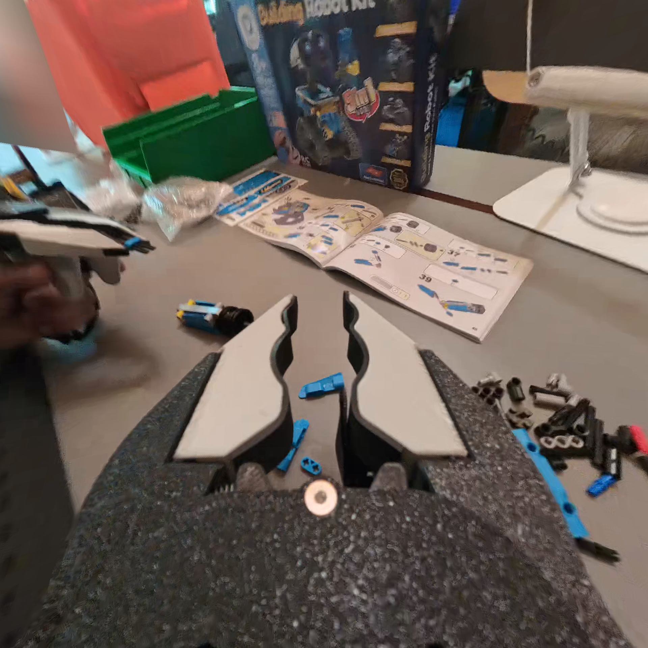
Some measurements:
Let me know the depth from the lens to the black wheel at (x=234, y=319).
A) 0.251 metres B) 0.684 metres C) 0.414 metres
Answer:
A
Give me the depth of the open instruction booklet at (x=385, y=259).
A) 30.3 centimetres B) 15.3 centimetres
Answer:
A
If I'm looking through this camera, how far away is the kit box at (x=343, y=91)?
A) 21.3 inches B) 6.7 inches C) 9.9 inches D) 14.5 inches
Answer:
D
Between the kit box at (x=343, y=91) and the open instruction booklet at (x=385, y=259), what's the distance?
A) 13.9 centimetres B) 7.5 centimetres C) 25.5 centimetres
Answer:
C
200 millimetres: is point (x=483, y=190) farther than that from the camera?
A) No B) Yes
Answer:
B
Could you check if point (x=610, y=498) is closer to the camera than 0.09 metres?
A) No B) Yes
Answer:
A
